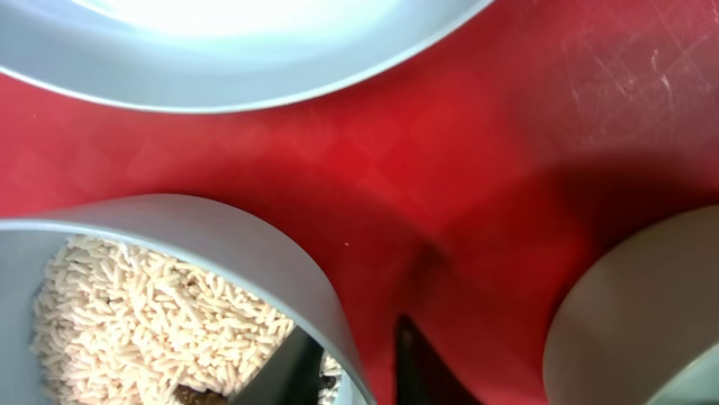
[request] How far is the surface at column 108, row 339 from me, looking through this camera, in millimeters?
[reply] 106 mm
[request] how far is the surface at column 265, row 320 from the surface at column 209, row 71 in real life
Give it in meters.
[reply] 0.068 m
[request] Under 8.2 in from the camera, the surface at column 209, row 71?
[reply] yes
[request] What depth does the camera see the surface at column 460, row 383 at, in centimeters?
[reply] 6.1 cm
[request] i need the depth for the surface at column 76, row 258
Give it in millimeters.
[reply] 102 mm
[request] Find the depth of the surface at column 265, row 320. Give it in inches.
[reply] 4.2 in
